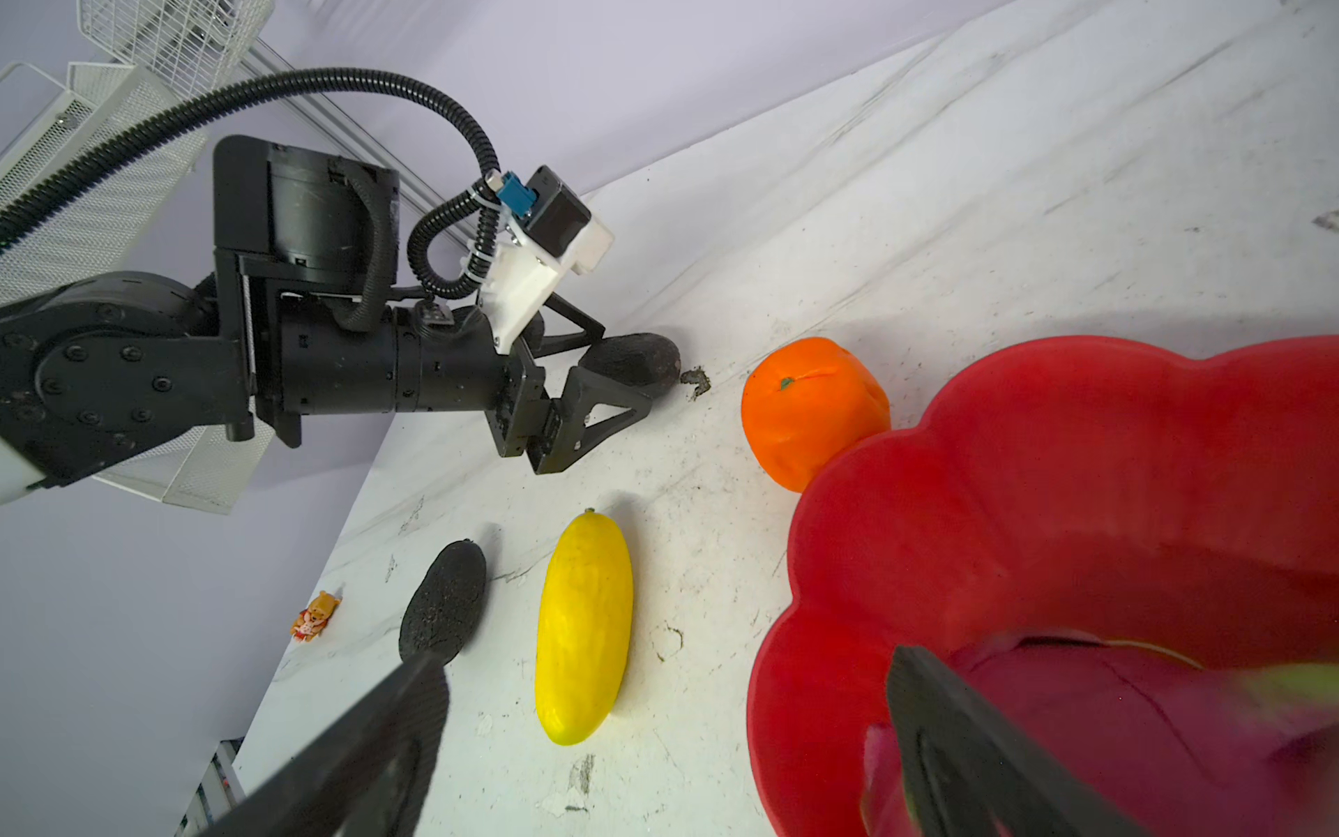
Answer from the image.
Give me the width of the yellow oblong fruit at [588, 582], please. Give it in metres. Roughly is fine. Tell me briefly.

The physical width of the yellow oblong fruit at [588, 582] comes out to 0.05 metres.

